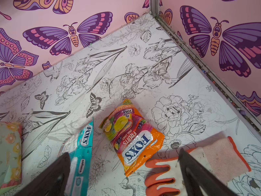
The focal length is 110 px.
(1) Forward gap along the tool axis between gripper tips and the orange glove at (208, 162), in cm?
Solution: around 9 cm
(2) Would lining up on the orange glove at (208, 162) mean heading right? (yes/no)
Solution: yes
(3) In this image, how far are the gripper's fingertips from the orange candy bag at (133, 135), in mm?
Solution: around 199 mm
